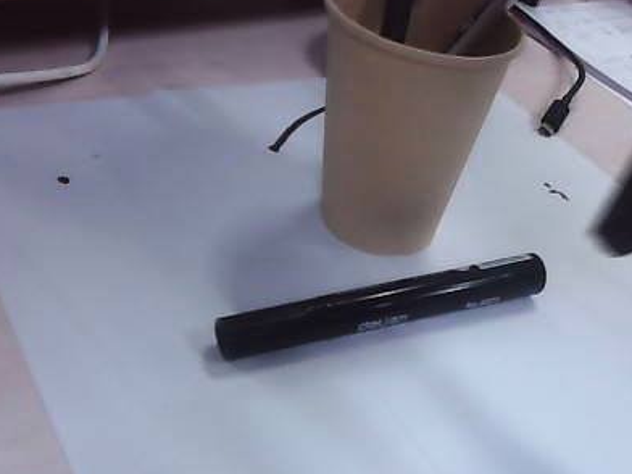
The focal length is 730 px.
- Looking at the marker seen at <376, 307>, how wide is it?
- 16 millimetres
- Work out how far the beige paper cup seen at <405, 105> is from the camera's viewpoint.
- 257 millimetres
- Camera-to-marker seen at <376, 307> range?
- 268 millimetres
